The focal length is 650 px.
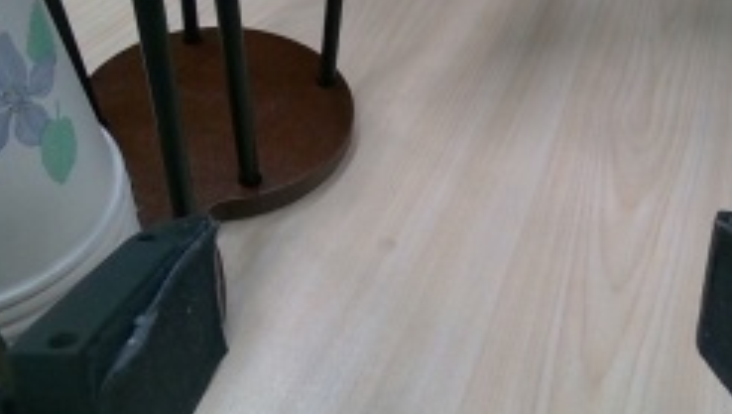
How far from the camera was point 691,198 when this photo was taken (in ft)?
0.850

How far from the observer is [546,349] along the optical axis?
20.6 centimetres

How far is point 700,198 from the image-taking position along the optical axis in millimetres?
259

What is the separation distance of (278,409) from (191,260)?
4.31 inches

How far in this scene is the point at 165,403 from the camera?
0.081 meters

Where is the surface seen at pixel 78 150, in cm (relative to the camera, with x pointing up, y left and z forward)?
(1.2, 6.2, 14.2)

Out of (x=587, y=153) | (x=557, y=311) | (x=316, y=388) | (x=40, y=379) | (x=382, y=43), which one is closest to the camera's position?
(x=40, y=379)

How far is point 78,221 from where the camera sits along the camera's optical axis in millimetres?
146

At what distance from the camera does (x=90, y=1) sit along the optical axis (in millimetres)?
321

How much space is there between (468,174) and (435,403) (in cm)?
10.1

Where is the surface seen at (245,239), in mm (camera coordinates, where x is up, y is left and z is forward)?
(-11, 42, 228)

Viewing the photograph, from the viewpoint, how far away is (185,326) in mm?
87

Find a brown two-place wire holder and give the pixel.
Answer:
(227,120)

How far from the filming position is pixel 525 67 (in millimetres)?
313

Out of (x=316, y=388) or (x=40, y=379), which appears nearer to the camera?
(x=40, y=379)

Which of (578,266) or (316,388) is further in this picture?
(578,266)

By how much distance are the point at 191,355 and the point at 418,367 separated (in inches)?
4.71

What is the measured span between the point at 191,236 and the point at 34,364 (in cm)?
3.1
